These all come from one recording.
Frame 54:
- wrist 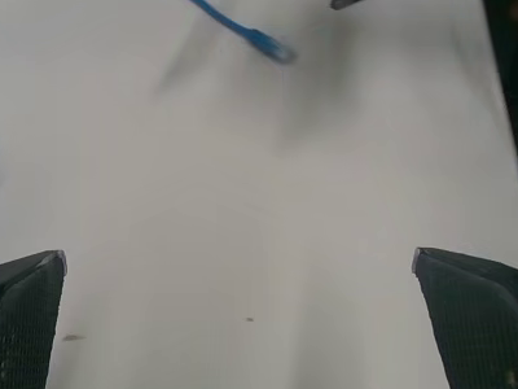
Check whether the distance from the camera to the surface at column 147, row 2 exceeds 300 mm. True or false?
true

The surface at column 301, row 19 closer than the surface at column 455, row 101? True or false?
false

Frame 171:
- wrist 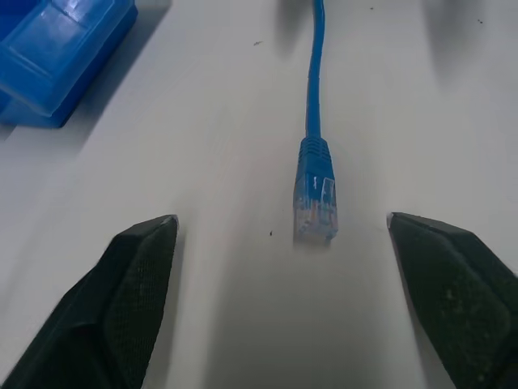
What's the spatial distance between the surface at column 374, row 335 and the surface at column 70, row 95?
164 mm

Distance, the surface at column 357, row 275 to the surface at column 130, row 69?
153 mm

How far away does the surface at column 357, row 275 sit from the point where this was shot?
96 mm

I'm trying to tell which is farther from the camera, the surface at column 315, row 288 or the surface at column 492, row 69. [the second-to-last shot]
the surface at column 492, row 69

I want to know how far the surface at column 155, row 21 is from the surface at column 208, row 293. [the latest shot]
168 mm

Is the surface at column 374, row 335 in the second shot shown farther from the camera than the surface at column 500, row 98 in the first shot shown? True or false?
false

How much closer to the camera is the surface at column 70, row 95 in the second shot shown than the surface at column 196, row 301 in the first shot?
36 mm

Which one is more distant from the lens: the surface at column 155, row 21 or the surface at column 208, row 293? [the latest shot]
the surface at column 155, row 21

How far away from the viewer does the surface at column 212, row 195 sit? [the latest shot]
119 mm

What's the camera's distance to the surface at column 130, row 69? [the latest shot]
169 mm

